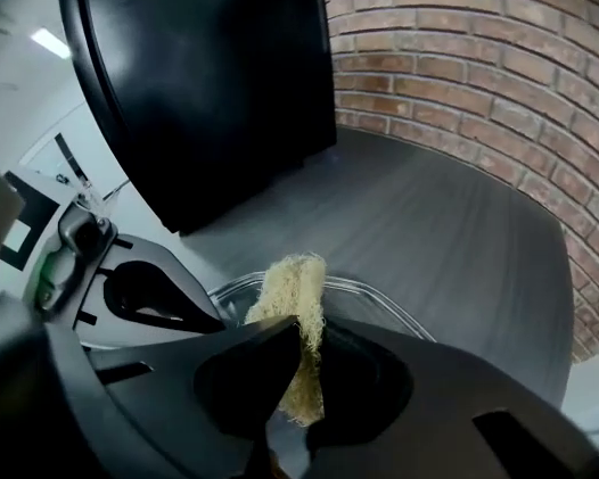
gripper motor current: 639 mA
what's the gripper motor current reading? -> The gripper motor current is 639 mA.
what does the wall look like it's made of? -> reddish-brown brick
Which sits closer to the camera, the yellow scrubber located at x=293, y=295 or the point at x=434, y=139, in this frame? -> the yellow scrubber located at x=293, y=295
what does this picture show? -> A wrist-view shot of a gripper pinching a pale, stringy piece of material above a clear container on a grey surface.
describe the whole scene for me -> A black gripper is holding a pale yellow, fibrous piece over a clear container on a dark grey surface. A large black object stands behind it, with a curved-looking brick wall on the right. Another gripper-like device is visible on the left, and there's a bright light at the upper left.
